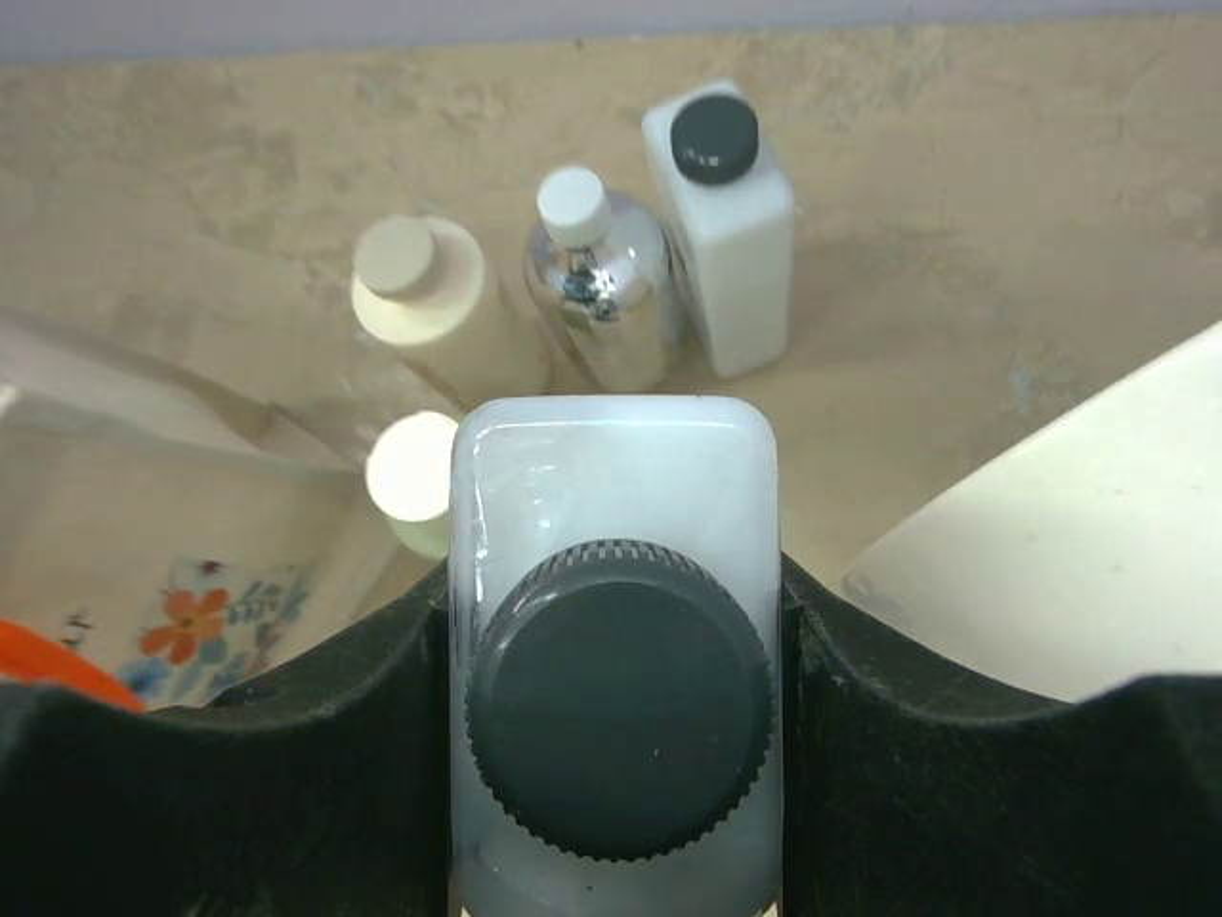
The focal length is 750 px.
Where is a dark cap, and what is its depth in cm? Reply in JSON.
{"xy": [621, 707], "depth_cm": 8.5}
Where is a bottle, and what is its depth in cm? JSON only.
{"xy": [718, 176], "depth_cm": 30.0}
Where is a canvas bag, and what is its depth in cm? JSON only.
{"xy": [188, 539], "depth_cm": 29.8}
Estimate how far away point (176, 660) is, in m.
0.319
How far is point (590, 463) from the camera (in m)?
0.107
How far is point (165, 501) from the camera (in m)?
0.280
